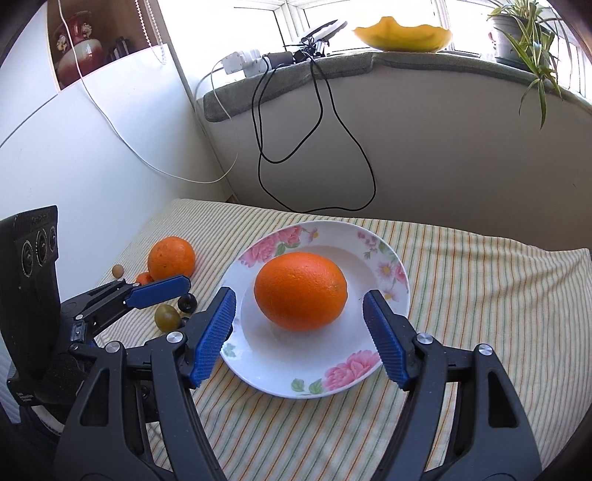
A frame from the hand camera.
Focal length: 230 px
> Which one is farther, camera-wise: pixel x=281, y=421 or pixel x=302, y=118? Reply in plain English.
I think pixel x=302, y=118.
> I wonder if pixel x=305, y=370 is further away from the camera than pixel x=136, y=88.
No.
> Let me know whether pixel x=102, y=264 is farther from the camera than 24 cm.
Yes.
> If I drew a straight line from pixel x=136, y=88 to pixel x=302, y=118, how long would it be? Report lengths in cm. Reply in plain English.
About 38.9 cm.
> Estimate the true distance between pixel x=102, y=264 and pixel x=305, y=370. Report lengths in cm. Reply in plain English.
Roughly 46.6 cm.
